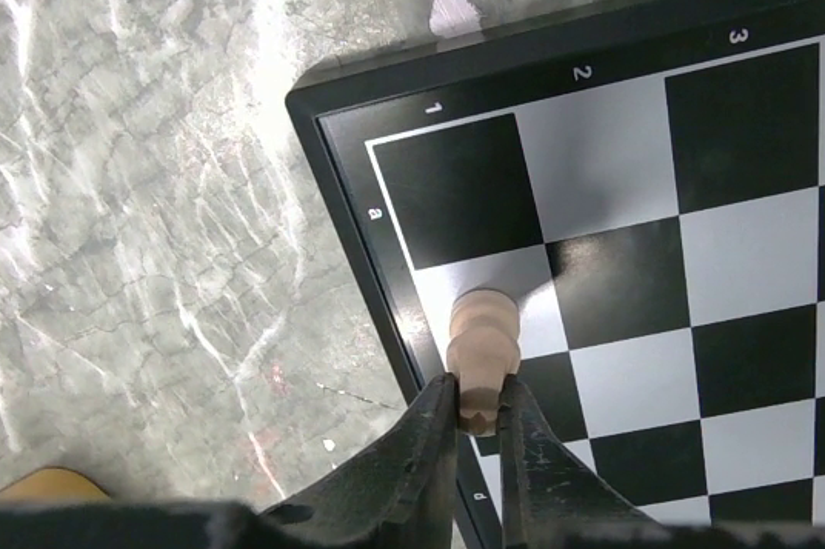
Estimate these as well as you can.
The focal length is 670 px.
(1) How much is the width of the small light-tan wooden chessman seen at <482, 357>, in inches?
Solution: Roughly 0.6 in.
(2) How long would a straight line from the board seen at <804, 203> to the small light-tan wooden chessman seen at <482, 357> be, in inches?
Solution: I get 3.2 in.
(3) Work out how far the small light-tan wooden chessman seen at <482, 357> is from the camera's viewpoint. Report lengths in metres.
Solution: Approximately 0.143 m.
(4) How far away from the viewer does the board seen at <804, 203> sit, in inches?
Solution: About 5.9 in.
